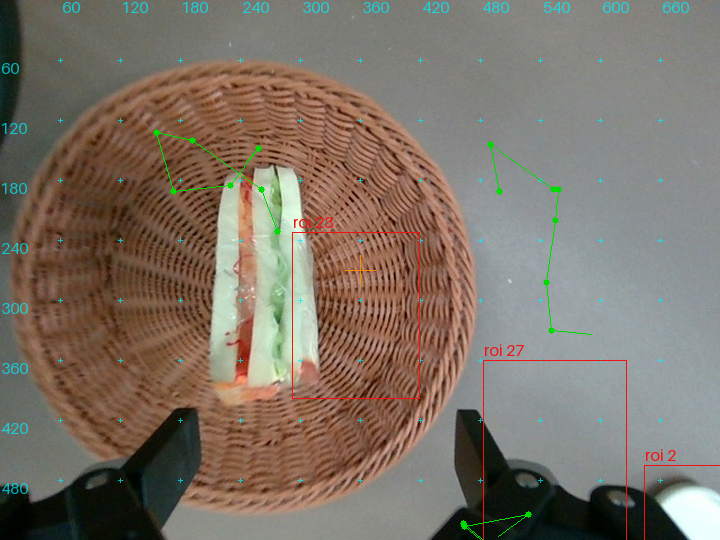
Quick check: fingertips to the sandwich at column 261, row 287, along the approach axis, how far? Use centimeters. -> 7.2 cm
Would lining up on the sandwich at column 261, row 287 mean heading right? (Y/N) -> N
